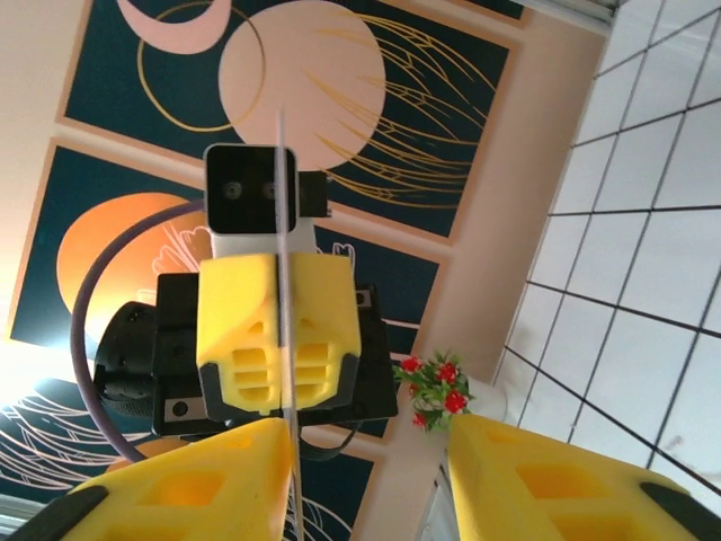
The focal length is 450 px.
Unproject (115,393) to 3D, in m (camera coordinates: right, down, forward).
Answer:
(-0.143, 0.069, 0.257)

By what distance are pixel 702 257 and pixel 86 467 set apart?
862mm

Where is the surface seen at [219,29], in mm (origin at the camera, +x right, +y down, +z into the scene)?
(-209, -363, 654)

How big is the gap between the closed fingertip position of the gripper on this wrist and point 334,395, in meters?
0.066

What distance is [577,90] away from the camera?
0.692 meters

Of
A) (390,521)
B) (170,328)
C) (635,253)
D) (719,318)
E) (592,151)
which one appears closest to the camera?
(170,328)

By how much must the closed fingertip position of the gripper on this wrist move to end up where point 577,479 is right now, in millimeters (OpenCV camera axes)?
(31, -3, -25)

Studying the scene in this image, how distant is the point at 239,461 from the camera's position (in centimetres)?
7.1

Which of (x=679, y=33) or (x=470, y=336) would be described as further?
(x=470, y=336)

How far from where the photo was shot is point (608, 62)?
1.946ft

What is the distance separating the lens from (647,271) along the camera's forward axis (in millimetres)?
415

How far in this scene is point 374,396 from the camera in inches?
7.53

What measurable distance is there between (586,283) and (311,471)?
20.47 inches

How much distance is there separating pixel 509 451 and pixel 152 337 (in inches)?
9.05

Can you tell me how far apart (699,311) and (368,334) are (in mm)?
299

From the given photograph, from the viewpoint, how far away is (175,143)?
0.664 m

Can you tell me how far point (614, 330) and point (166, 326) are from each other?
0.415 m

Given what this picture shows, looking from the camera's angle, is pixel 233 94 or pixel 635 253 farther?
pixel 233 94

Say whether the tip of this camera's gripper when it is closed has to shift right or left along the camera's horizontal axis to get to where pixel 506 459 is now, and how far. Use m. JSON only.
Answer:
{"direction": "right", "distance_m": 0.021}

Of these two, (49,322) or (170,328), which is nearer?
(170,328)

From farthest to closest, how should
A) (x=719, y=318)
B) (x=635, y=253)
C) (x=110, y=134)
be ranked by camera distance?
1. (x=110, y=134)
2. (x=635, y=253)
3. (x=719, y=318)

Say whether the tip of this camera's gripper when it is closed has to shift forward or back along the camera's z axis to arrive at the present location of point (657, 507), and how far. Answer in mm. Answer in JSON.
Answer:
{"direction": "back", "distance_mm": 37}

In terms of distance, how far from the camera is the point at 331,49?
26.47 inches

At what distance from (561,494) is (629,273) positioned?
0.440 m

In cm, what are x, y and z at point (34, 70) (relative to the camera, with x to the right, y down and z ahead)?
(-47.3, -29.7, 64.0)

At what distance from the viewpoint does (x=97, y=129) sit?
65.4cm

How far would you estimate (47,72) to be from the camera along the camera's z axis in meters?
0.641
